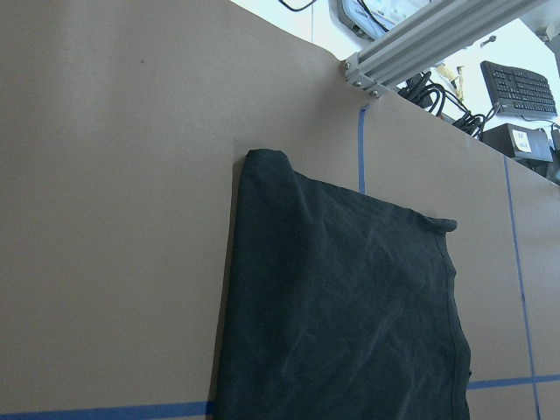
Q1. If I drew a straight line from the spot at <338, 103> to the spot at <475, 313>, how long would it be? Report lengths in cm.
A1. 36.4

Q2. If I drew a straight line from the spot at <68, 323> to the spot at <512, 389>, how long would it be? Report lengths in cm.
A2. 62.4

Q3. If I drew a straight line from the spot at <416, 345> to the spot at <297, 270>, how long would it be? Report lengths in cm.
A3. 20.3

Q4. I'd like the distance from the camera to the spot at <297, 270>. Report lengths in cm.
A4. 39.0

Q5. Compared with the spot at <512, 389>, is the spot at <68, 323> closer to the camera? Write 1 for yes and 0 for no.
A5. 1

